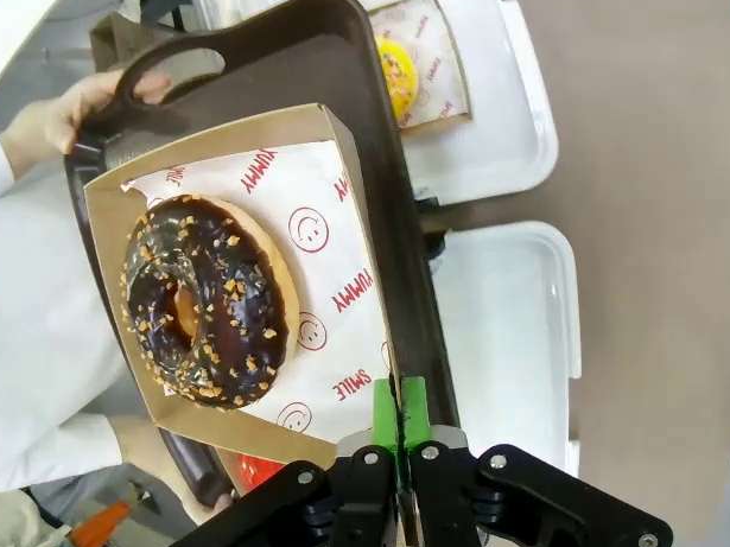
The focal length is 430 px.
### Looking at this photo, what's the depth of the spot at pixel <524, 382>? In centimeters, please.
I'd say 46.5 centimeters.

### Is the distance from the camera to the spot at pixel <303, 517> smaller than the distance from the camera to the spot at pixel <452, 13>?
yes

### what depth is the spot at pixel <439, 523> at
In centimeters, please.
It's 7.5 centimeters away.

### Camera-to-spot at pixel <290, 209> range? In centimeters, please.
The depth is 18.3 centimeters.

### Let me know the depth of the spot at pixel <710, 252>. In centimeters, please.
37.3 centimeters, roughly.

